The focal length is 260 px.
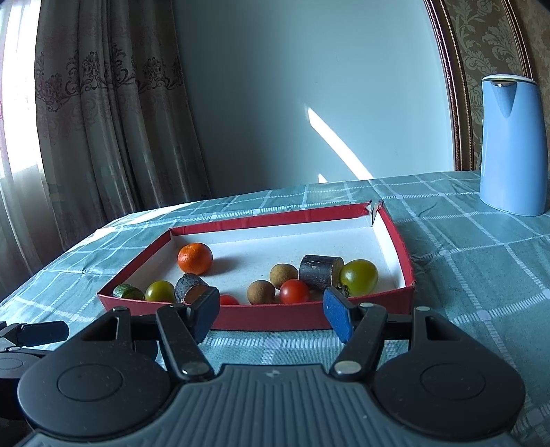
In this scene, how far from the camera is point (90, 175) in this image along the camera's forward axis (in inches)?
31.72

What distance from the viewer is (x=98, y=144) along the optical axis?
0.79 m

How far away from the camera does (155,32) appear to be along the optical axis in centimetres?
96.8

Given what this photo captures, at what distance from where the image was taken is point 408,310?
0.572 feet

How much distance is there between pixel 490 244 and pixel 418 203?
17.3 cm

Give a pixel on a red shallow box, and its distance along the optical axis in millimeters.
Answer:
(275, 316), 190 millimeters

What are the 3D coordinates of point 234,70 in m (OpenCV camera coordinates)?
(-0.193, -0.745, 1.094)

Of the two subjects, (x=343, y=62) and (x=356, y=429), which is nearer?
(x=356, y=429)

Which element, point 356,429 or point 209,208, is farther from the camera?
point 209,208

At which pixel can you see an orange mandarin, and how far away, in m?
(195, 258), 0.299 m

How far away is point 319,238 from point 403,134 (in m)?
0.81

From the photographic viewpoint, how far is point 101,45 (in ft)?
2.34

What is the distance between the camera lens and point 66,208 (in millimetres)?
743

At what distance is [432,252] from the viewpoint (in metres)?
0.26

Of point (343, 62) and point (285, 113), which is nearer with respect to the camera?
point (343, 62)

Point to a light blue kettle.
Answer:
(513, 144)

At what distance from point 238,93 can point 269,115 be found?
7.84 inches

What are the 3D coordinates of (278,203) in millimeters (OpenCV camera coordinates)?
(8, -42, 539)

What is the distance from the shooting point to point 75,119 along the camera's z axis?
71.9 cm

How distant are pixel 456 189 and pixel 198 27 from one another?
54.77 inches
